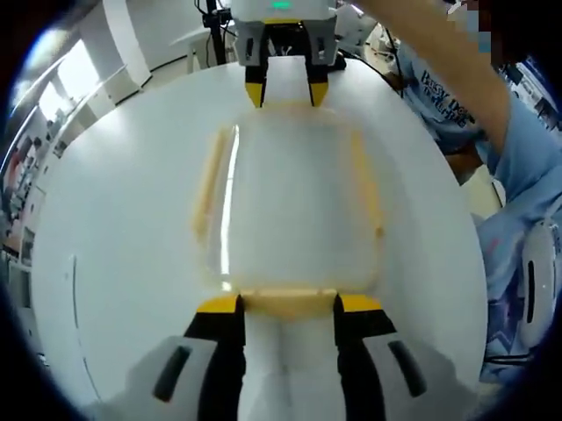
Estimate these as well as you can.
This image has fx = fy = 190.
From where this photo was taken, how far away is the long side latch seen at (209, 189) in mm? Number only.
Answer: 163
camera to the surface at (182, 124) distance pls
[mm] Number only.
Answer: 216
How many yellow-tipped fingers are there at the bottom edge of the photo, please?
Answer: Two fingers
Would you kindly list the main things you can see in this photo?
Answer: Gripper fingers, a table, a clear container, a person's arm, windows
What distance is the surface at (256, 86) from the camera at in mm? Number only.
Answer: 177
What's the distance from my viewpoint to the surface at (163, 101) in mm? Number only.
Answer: 262
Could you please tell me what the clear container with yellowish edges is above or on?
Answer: It is over the white table.
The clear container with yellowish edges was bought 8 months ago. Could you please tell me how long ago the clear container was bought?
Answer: The clear container was bought 8 months ago.
